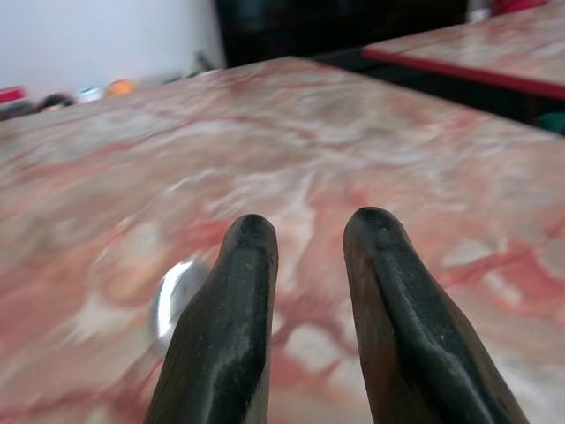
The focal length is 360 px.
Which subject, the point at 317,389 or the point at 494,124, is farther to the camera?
the point at 494,124

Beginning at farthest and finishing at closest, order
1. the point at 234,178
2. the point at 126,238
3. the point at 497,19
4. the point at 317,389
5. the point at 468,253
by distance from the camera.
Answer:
the point at 497,19, the point at 234,178, the point at 126,238, the point at 468,253, the point at 317,389

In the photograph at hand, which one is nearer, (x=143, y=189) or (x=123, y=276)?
(x=123, y=276)

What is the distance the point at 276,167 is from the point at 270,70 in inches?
19.62

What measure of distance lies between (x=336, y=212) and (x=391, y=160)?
0.102m

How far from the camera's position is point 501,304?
196mm

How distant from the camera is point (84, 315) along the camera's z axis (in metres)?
0.233

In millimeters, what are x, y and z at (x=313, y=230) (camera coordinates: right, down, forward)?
(21, 13, 274)

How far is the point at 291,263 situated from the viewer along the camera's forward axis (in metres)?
0.247

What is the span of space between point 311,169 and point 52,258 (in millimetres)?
241

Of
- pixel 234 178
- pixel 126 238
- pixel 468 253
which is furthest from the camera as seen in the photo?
pixel 234 178

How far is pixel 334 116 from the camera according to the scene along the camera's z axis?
1.564ft

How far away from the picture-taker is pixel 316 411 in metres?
0.163

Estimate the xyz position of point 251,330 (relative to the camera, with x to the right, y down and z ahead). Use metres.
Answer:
(-0.006, 0.020, 0.060)

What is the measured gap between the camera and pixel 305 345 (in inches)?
7.57

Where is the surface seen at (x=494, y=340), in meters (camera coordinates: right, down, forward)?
(0.105, 0.064, 0.179)

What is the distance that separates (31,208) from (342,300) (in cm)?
35.0

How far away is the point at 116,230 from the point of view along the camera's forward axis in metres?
0.314

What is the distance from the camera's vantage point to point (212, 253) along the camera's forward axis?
268 mm

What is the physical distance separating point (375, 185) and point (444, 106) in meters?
0.212

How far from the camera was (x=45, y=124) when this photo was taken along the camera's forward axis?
735 mm

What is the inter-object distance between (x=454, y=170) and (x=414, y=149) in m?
0.056

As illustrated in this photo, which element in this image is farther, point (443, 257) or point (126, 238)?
point (126, 238)
